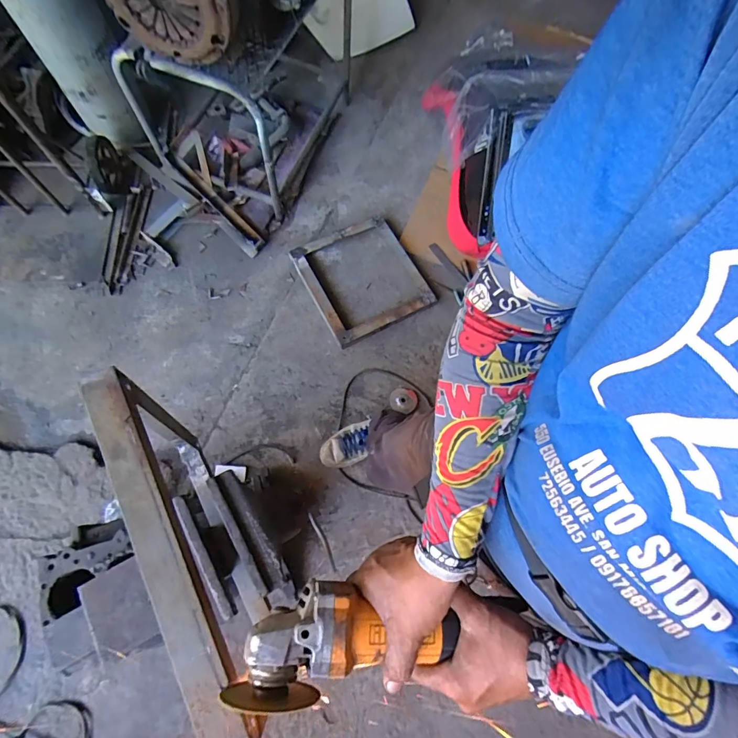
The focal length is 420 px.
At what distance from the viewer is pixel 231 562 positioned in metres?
0.741

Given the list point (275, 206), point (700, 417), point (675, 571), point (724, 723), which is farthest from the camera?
point (275, 206)

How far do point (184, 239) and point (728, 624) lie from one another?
1.705 m

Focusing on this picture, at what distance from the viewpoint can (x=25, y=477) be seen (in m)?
1.255

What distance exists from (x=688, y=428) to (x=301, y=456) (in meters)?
1.167

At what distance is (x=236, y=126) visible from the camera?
1.587 metres

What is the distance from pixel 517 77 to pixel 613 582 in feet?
4.769

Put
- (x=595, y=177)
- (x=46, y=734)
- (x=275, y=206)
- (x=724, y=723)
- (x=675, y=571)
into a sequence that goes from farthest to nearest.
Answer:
(x=275, y=206), (x=46, y=734), (x=724, y=723), (x=675, y=571), (x=595, y=177)

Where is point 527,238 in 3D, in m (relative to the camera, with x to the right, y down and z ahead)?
(0.096, -0.079, 0.255)

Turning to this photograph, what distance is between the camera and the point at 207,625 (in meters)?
0.388

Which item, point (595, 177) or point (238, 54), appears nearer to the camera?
point (595, 177)

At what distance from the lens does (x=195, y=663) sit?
372mm

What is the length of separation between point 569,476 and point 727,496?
95 mm

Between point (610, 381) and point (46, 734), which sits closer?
point (610, 381)

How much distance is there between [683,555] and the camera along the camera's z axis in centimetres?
23.3

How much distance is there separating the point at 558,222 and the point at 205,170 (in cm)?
167.6

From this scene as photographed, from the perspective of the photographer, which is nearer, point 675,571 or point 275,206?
point 675,571

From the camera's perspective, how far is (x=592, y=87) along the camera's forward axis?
0.673 ft

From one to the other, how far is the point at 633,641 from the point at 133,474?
1.455ft

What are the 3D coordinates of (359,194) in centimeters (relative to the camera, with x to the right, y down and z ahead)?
(-3.7, -66.8, 160.5)

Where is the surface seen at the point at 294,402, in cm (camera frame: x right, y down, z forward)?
(-23.5, 10.7, 133.1)

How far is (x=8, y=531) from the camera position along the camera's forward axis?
119.5 cm

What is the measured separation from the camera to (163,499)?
42.6cm
